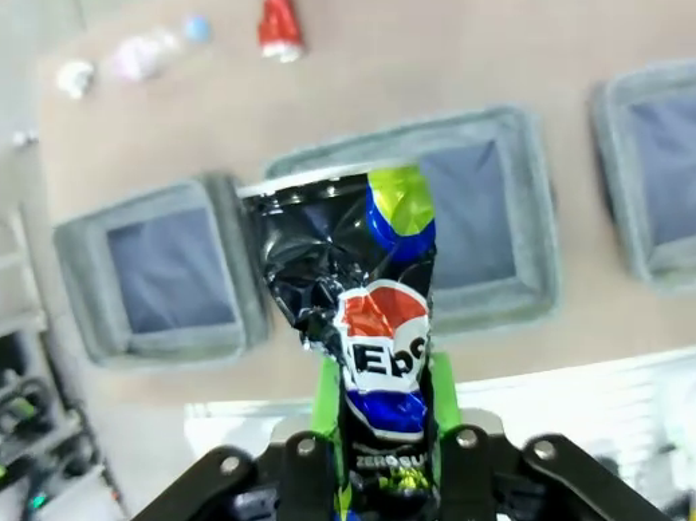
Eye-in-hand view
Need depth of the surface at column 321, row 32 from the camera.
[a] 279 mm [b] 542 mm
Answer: [b]
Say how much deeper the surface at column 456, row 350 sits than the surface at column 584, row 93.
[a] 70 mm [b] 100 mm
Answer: [b]
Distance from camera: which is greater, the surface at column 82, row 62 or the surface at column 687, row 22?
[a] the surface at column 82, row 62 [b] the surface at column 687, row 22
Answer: [a]
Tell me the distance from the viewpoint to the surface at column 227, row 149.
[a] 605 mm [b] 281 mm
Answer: [a]
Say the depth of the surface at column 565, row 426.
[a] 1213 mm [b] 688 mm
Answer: [b]
